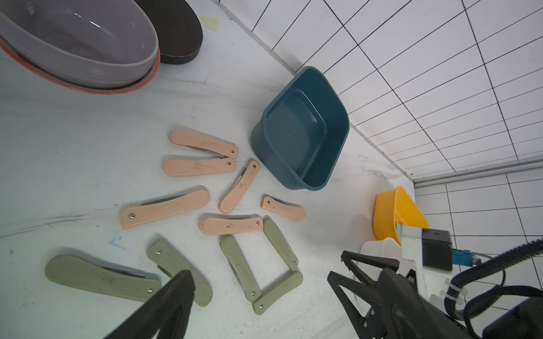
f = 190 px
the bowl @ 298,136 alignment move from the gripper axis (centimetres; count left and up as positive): -4.0, -3.9
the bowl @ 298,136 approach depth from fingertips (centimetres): 34.7
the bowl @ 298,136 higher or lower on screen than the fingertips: higher
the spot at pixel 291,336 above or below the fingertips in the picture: below
